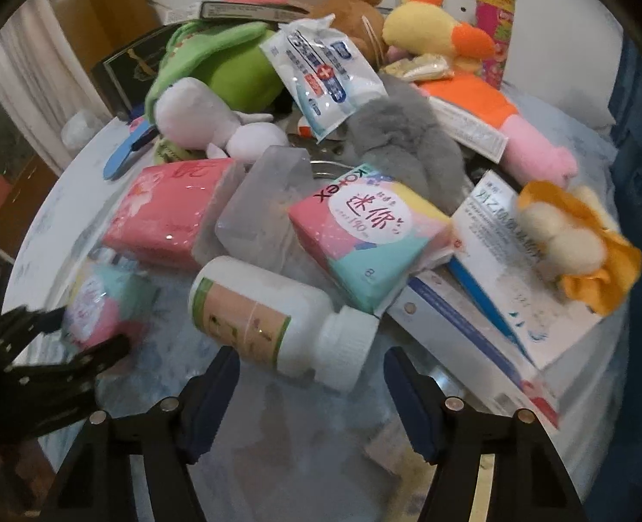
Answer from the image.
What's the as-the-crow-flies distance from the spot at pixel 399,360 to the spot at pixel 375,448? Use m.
0.067 m
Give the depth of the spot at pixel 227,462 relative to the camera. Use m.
0.128 m
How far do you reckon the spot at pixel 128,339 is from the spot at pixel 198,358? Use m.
0.059 m
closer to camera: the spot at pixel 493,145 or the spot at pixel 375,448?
the spot at pixel 375,448
